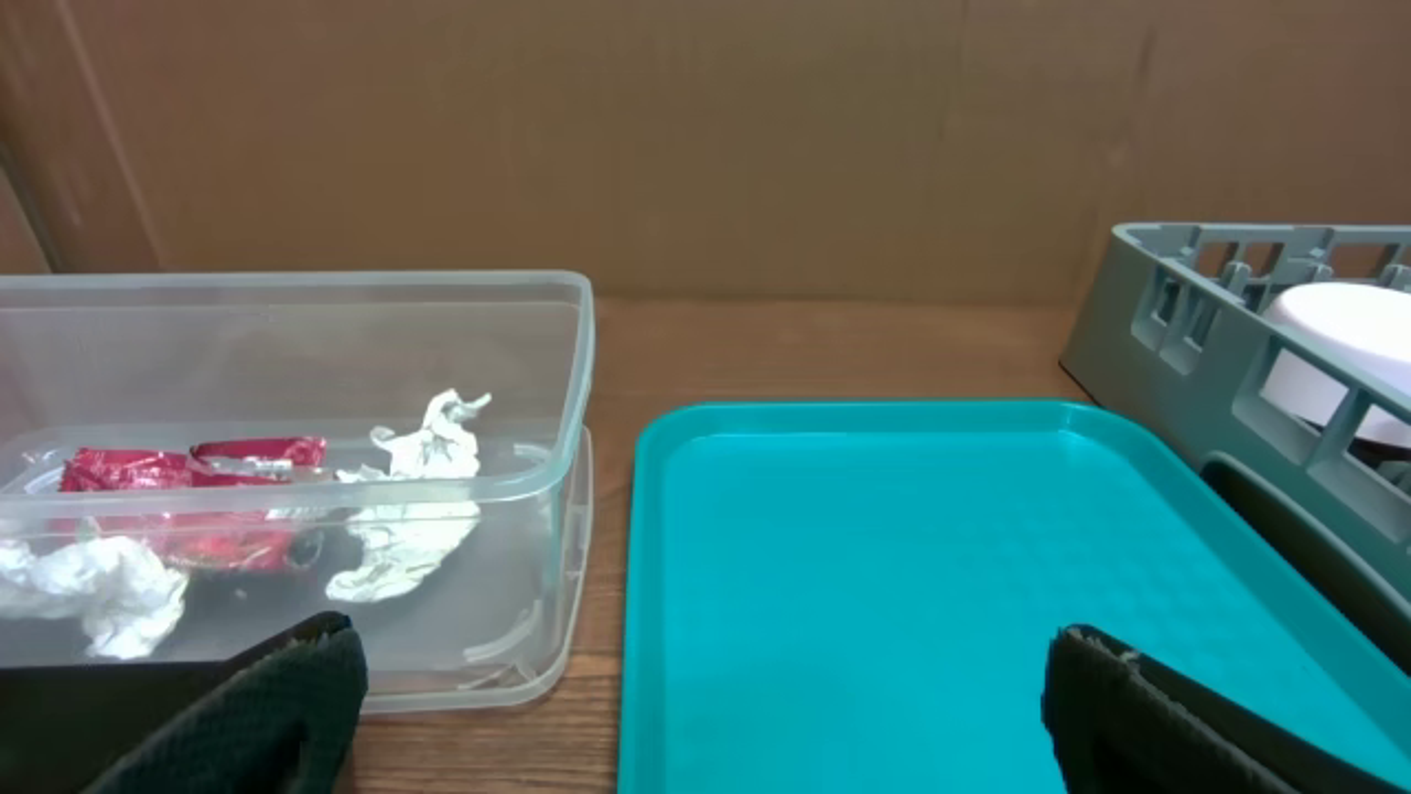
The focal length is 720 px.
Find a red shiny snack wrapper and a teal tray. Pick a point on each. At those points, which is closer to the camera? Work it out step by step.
Red shiny snack wrapper: at (203, 552), depth ≈ 28.0 cm
Teal tray: at (878, 541), depth ≈ 35.7 cm
Comparison: 28.0 < 35.7
Closer to the camera: red shiny snack wrapper
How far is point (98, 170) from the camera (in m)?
0.58
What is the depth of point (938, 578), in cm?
33.5
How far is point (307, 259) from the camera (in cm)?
61.1
